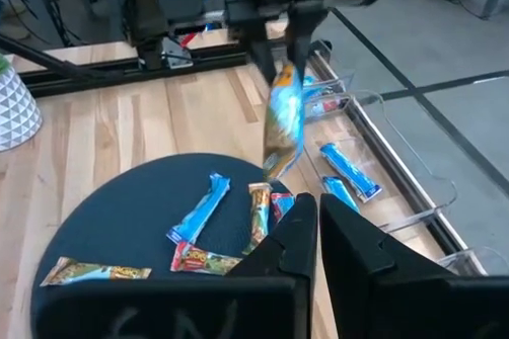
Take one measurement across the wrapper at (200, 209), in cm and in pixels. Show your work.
Actual size ≈ 12.5 cm
Endpoints: (176, 243), (224, 177)
Size in the image = sqrt((224 - 176)^2 + (243 - 177)^2) = 82 px
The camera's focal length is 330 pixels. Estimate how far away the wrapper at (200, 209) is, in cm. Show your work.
Depth = focal length * actual size / size in the image = 330 * 12.5 / 82 = 50.3 cm
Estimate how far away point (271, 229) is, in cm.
50.0
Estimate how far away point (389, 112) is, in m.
2.021
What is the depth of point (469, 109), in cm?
209.5
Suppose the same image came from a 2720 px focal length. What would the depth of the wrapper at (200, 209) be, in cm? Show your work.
Depth = focal length * actual size / size in the image = 2720 * 12.5 / 82 = 414.6 cm
